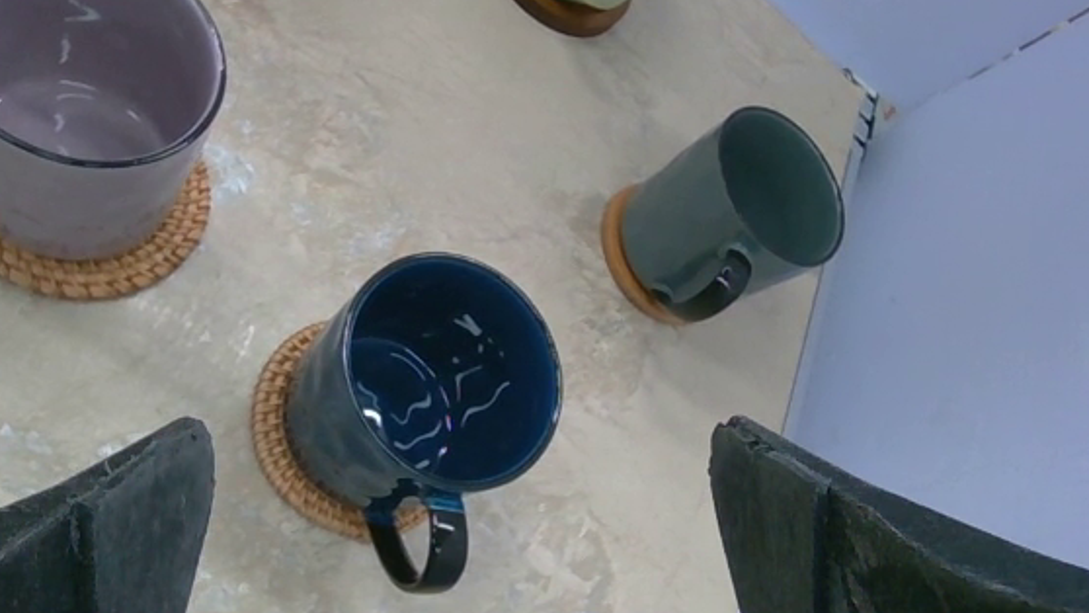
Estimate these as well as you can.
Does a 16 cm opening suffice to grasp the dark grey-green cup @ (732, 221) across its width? yes
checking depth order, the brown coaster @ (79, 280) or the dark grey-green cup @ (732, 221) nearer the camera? the brown coaster
